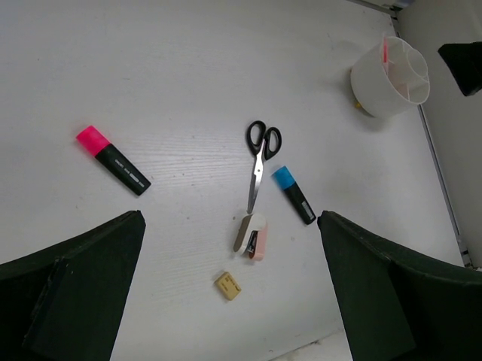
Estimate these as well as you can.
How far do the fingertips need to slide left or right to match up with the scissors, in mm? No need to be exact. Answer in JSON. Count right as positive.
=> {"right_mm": 32}
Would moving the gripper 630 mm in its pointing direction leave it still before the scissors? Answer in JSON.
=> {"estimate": false}
